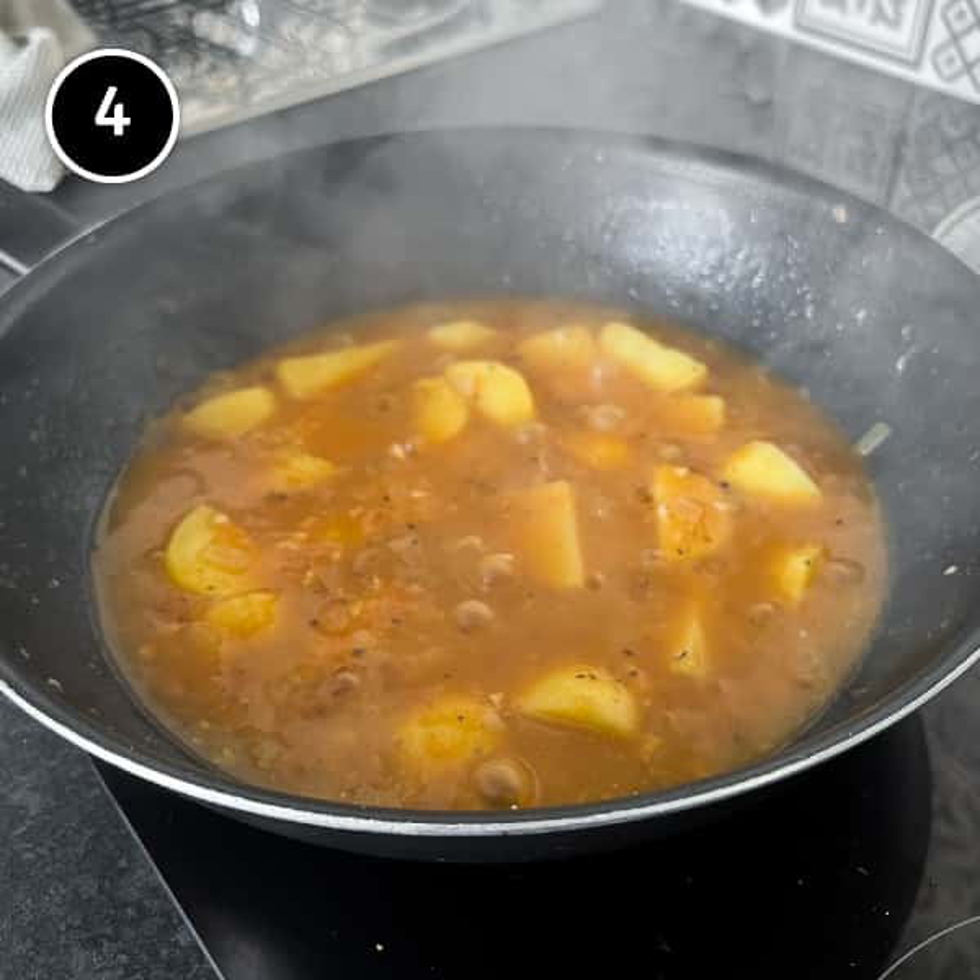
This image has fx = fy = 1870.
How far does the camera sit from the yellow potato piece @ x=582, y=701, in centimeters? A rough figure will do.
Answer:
54 cm.
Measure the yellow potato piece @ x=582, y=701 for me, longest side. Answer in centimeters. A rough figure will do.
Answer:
close to 3 cm
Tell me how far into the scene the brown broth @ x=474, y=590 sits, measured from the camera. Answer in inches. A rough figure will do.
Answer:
Maybe 23 in.
